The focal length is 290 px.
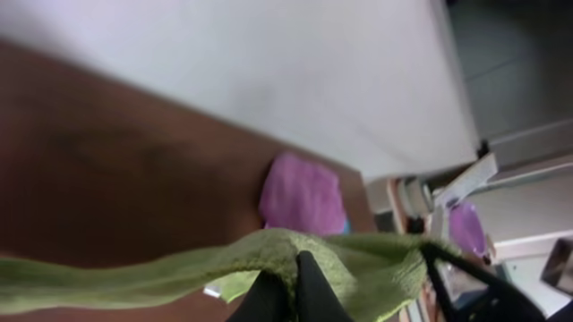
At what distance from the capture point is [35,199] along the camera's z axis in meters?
0.266

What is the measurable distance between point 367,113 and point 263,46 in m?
0.362

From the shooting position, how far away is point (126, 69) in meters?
0.381

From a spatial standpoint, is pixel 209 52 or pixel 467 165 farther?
pixel 467 165

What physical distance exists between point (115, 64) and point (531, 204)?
10.929ft

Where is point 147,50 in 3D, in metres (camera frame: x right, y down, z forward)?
(-0.180, -0.142, 0.368)

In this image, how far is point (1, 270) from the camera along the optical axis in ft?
0.765

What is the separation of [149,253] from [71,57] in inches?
9.78

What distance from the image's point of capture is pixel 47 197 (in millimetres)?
275

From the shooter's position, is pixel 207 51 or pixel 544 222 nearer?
pixel 207 51

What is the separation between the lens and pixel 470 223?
5.492ft

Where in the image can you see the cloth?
(358, 263)

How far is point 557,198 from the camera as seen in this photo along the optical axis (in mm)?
2520

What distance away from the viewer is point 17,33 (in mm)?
300

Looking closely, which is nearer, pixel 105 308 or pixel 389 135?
pixel 105 308

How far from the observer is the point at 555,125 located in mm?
1296

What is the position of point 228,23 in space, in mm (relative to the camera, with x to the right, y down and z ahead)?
(-77, -177, 372)

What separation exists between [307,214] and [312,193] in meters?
0.052
